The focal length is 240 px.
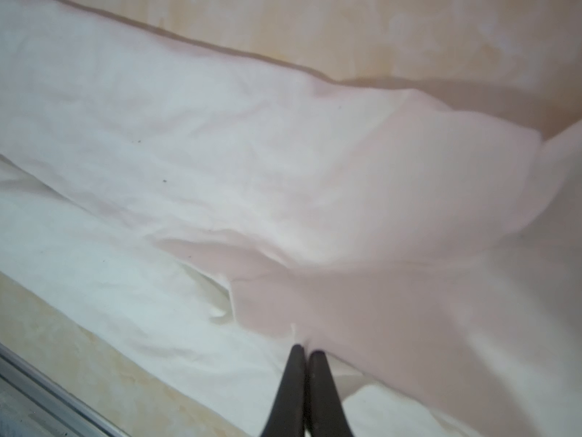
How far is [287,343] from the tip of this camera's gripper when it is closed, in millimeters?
60

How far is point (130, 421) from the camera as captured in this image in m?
0.25

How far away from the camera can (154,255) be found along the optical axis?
18.1 cm

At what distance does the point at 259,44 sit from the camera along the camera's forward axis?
14.0 cm

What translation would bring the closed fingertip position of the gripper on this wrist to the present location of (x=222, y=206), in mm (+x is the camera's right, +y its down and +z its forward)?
(-47, -57, 63)

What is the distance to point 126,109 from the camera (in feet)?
0.56

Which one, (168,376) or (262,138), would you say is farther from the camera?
(168,376)

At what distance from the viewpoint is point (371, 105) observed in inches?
4.80

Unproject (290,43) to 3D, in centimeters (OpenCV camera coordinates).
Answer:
(0.0, -9.0, 13.4)

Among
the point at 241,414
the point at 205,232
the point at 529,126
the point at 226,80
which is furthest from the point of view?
the point at 241,414

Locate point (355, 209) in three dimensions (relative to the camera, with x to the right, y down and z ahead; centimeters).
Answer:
(3.5, -0.4, 12.9)

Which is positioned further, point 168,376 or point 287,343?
point 168,376

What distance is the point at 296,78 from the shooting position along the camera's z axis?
13.3 centimetres

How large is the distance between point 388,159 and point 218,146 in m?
0.10

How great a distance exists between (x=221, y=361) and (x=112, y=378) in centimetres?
14.2

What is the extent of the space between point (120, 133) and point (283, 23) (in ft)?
0.42

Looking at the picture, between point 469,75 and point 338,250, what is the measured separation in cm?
10.3

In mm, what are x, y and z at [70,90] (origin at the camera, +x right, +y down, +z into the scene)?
(-161, -88, 189)

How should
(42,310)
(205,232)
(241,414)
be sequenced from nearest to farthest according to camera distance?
(205,232) → (241,414) → (42,310)

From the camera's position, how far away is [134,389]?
23.9 centimetres

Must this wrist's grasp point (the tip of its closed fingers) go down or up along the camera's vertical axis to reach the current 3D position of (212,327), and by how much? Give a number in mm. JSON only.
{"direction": "down", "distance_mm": 23}

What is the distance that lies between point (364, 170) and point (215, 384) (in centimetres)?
18.5

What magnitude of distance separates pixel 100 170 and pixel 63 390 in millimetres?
248

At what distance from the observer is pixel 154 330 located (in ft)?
0.66

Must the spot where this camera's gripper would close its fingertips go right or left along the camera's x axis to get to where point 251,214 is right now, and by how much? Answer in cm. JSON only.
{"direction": "left", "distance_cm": 2.8}

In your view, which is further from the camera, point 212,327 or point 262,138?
point 212,327

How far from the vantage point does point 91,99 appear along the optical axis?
18.3 cm
